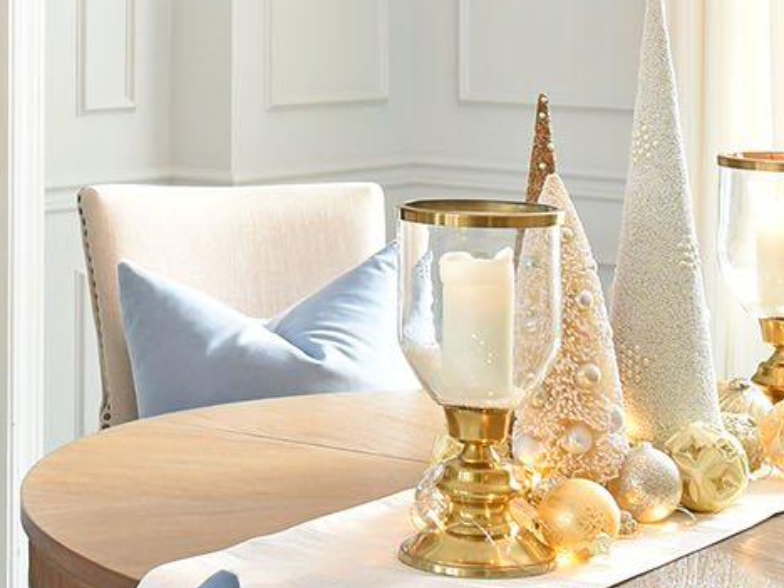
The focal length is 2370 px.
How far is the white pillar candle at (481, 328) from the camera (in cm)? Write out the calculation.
Opposite edges: (476, 256), (476, 406)
Real size ~ 14.6 cm
Size in pixels = 406 - 256 = 150 px
Distance = focal length * real size / size in pixels = 2370 * 14.6 / 150 = 230.7 cm
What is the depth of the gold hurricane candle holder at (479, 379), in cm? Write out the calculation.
Opposite edges: (479, 200), (479, 576)
Real size ~ 36.7 cm
Size in pixels = 576 - 200 = 376 px
Distance = focal length * real size / size in pixels = 2370 * 36.7 / 376 = 231.3 cm
